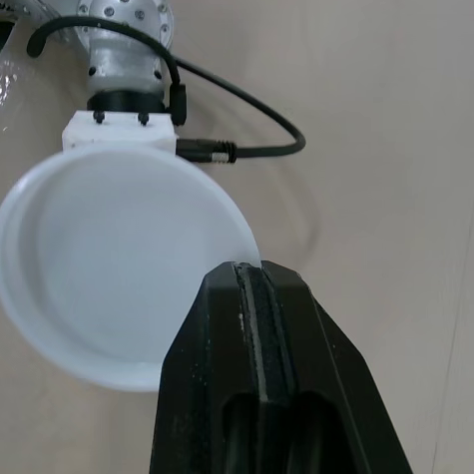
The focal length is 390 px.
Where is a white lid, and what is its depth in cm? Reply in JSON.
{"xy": [113, 274], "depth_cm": 10.8}
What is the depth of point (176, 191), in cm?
10.1
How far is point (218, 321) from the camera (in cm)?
6.6
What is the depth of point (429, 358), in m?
0.295
